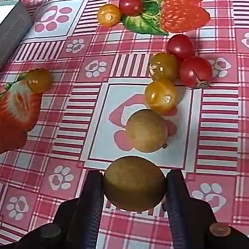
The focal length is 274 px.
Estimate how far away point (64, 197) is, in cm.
17.0
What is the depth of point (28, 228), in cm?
16.4
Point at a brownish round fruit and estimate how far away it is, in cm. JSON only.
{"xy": [135, 182], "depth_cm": 10.7}
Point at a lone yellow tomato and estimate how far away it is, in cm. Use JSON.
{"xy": [39, 80], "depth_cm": 21.3}
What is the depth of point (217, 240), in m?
0.070
